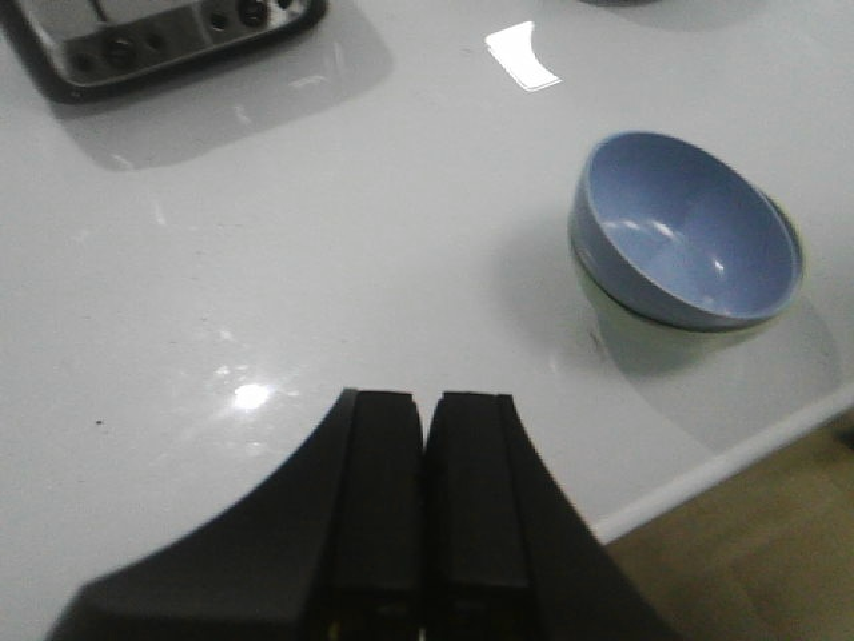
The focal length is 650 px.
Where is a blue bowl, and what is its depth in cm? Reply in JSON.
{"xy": [674, 234], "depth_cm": 43.2}
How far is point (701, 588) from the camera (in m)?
1.029
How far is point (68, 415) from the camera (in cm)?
40.7
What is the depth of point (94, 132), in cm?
56.2
